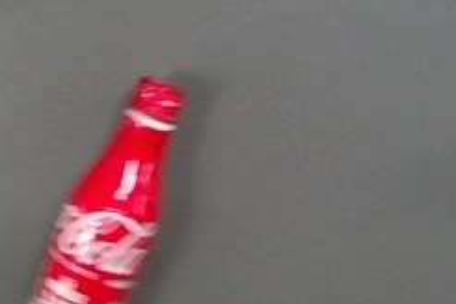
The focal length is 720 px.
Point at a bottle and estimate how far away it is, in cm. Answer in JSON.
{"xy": [101, 241], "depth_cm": 38.7}
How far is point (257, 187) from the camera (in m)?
0.423
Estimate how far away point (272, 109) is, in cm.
41.2
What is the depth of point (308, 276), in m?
0.434
